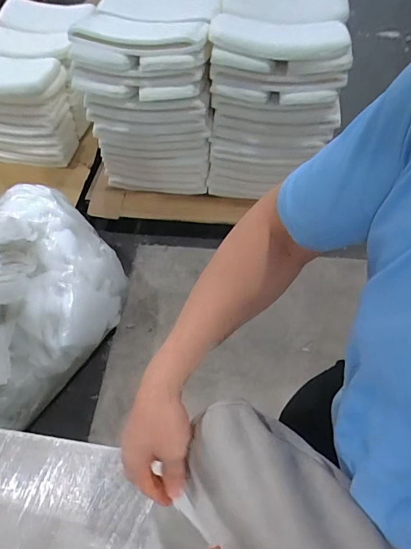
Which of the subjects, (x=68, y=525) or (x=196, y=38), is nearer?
(x=68, y=525)

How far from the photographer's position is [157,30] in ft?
4.581

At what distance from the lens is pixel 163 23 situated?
1409 millimetres

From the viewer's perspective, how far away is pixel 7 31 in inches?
77.70

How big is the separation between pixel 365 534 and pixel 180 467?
0.190 m

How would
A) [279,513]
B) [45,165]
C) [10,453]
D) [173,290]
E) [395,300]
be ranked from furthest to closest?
[45,165], [173,290], [10,453], [279,513], [395,300]

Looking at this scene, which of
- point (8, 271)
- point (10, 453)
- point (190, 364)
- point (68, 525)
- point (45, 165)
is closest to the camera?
point (190, 364)

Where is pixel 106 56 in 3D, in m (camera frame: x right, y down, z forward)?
(-0.331, -0.723, 1.362)

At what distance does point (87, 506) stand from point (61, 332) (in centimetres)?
76.8

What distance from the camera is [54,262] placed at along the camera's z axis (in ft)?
4.356

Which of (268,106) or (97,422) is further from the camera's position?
(268,106)

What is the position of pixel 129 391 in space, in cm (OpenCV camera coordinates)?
(-26.2, 40.6, 136.1)

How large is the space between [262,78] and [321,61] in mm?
184

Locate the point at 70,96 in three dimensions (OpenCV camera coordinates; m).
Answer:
(-0.624, -0.817, 1.882)

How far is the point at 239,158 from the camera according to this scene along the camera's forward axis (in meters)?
1.625

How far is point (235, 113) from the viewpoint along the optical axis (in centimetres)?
145.4

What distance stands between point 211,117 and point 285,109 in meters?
0.268

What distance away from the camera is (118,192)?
1.880m

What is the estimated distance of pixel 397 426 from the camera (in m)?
0.281

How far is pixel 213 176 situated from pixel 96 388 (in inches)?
38.60

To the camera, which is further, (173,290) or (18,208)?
(173,290)

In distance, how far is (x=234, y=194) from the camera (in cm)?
176.5

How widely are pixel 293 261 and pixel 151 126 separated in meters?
1.275
